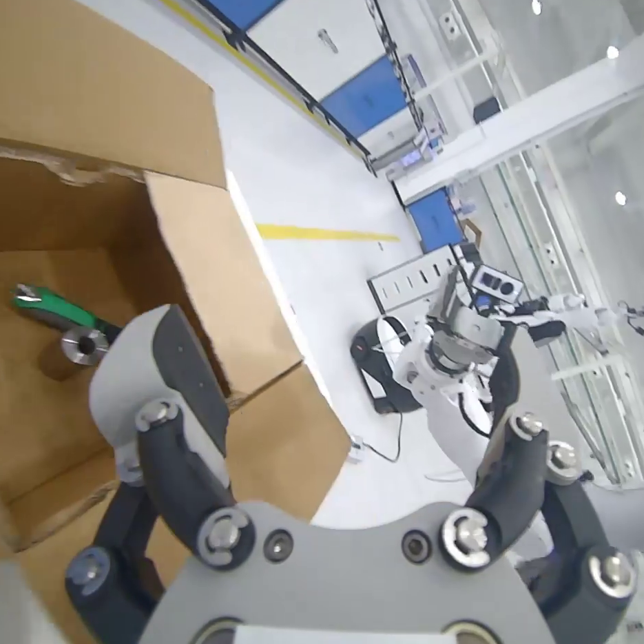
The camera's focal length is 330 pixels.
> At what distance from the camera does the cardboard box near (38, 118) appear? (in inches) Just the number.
8.3
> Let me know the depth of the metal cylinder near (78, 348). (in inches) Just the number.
11.5
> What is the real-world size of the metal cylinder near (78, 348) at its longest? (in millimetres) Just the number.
65
